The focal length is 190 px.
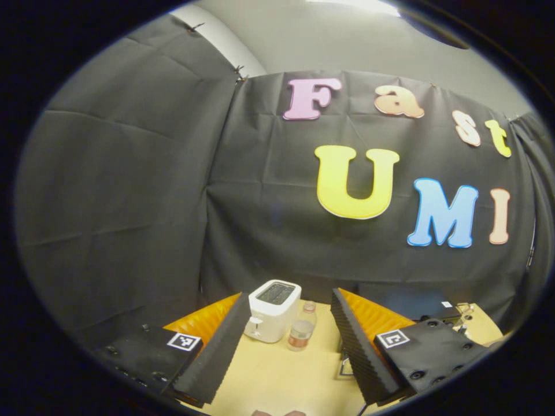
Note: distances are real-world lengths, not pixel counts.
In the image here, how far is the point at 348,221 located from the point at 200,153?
1.489ft

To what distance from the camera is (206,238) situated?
541 mm

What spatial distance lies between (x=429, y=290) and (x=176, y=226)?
2.406 ft

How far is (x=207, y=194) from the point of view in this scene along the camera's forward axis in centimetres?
54.0

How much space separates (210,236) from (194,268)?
0.124 m

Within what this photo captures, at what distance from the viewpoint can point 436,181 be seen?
353 millimetres

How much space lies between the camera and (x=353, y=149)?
1.440ft

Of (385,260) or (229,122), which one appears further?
(229,122)

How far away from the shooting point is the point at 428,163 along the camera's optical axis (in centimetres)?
36.5

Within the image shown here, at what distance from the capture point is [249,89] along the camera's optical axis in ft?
1.849

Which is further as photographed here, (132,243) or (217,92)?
(217,92)

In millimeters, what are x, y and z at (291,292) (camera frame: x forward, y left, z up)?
(362, -29, -209)

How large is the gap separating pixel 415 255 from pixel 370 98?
0.540 metres

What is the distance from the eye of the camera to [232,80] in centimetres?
54.6

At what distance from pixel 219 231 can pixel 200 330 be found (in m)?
0.476

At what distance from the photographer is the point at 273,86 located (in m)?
0.537

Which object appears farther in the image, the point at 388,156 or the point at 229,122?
the point at 229,122

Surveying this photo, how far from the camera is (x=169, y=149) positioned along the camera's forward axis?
15.20 inches

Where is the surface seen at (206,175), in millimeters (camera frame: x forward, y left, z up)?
(523, 216, 112)

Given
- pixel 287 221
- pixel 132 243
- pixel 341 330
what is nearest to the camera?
pixel 341 330

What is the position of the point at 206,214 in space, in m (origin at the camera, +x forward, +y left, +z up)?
(0.538, 0.217, -0.022)

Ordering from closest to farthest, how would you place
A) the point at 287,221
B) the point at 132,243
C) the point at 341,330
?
the point at 341,330, the point at 132,243, the point at 287,221

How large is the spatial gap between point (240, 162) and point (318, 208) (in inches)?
10.67
